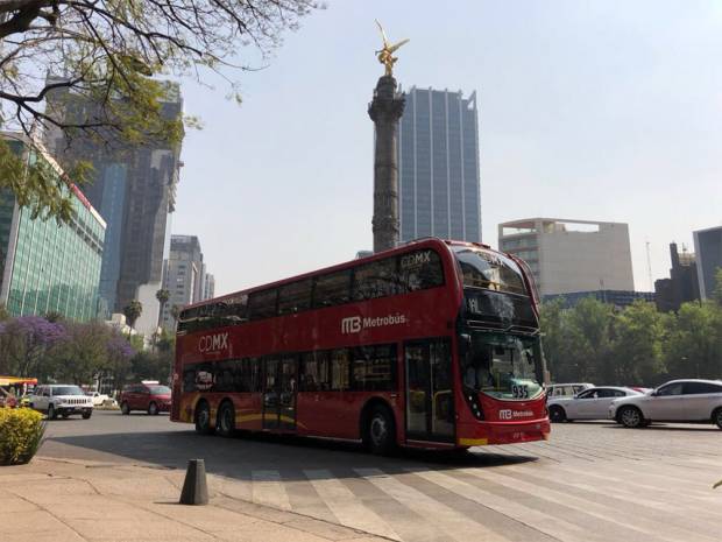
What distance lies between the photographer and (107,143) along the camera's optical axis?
1132cm

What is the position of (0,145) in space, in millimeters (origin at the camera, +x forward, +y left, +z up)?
(10602, 6515, 2274)

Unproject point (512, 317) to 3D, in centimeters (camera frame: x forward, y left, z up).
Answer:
(1233, -319, -98)

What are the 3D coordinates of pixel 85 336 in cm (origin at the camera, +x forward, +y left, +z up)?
(6203, 2913, -690)

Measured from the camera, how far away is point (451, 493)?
8430 millimetres

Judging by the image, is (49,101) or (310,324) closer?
(49,101)

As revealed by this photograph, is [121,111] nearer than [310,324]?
Yes

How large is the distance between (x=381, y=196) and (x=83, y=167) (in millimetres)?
33091

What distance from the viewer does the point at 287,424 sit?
15.6m

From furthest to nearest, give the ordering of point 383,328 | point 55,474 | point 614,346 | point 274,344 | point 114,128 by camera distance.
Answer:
point 614,346
point 274,344
point 383,328
point 114,128
point 55,474

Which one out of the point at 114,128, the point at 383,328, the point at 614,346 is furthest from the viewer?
the point at 614,346

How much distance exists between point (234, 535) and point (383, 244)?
36.7 metres

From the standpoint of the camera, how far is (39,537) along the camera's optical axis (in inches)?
203

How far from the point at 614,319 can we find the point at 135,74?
64805mm

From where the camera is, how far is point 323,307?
14859mm

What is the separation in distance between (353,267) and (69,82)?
7.12 m

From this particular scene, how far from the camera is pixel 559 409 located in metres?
24.9

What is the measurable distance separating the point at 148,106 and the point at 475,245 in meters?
7.23

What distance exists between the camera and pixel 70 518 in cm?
605

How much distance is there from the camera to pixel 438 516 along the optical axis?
6949mm

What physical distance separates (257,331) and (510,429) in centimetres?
833

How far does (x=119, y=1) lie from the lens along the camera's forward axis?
9.24 metres
